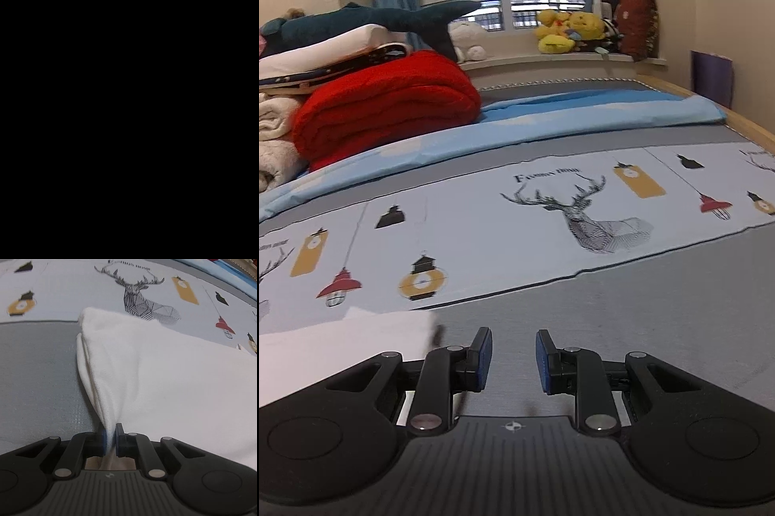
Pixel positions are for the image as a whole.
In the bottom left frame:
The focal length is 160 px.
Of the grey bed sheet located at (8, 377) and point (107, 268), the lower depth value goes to the grey bed sheet located at (8, 377).
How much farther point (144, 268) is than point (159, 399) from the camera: 17.9 cm.
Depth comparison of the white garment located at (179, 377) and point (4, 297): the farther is point (4, 297).
